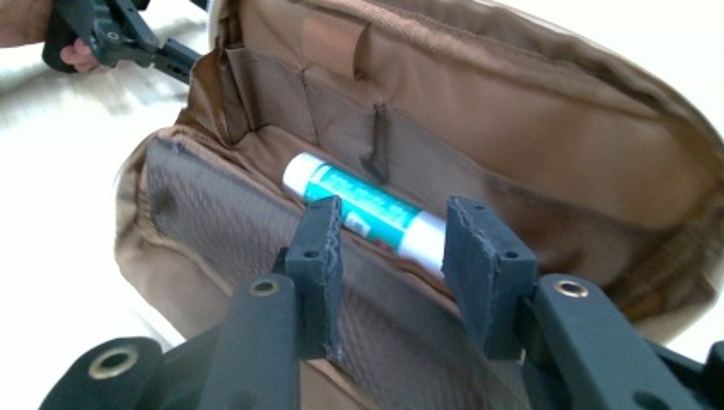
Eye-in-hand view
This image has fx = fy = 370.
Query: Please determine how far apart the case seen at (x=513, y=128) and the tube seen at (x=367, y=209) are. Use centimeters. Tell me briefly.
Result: Close to 7.6 cm.
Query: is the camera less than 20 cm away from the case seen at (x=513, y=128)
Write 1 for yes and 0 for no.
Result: 1
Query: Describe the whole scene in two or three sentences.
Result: An open brown fabric pouch lies on a pale surface, with a teal and white cylindrical tube inside it. The dark jaws of a gripper reach in from the bottom of the view. At the top left, part of a hand is visible next to another dark mechanical device.
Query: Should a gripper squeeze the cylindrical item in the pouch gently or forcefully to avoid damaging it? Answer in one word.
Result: Gently
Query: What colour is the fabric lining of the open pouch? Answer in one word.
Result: Brown
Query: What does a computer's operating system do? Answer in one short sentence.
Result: It manages the computer's hardware and lets other programs run.
